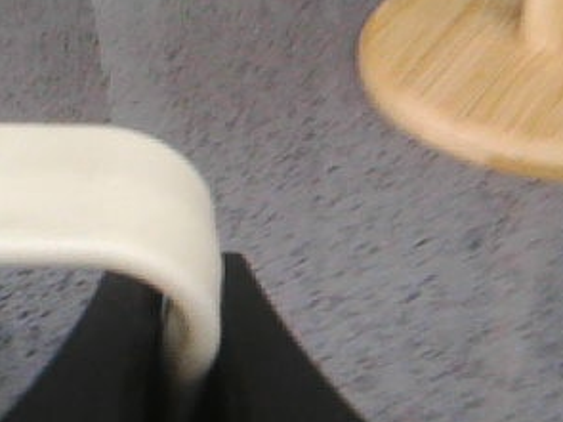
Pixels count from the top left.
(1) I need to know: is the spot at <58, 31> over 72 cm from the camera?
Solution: no
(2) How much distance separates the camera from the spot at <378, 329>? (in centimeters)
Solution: 25.2 cm
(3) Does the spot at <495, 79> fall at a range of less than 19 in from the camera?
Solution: yes
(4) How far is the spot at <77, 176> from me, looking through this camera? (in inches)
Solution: 3.3 in
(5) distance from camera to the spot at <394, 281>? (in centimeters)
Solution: 26.5 cm
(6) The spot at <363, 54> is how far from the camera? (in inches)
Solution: 13.4 in
